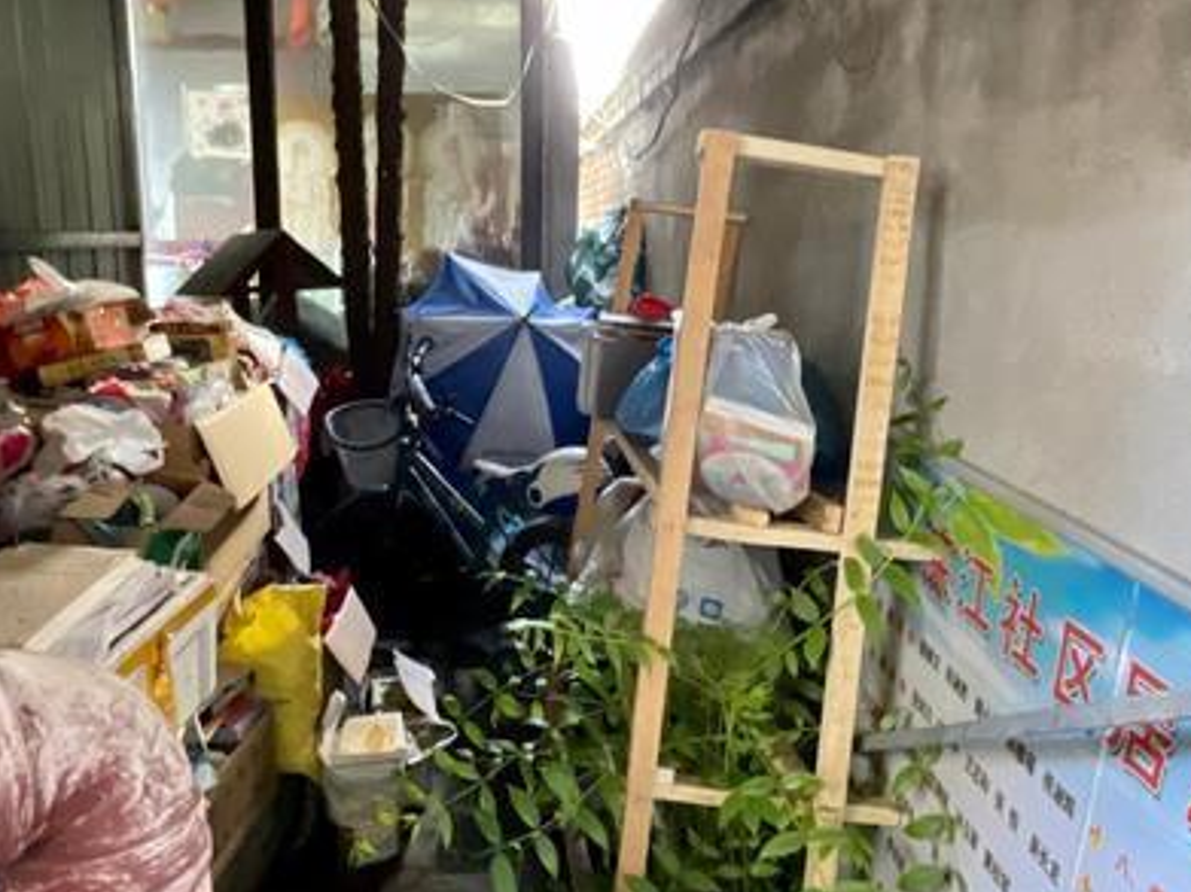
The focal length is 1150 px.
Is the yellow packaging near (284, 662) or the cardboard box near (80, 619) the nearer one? cardboard box
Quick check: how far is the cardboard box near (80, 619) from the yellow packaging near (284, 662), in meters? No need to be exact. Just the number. 0.77
